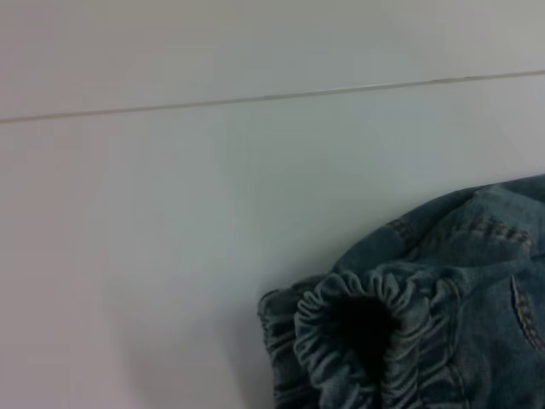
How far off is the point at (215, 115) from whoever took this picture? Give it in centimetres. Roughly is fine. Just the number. 33
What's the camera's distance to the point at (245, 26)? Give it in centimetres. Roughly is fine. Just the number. 41
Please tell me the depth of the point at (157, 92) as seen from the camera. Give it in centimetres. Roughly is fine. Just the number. 34
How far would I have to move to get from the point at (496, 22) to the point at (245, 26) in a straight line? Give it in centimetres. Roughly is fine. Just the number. 25
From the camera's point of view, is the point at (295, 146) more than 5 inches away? yes
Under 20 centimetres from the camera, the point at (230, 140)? no
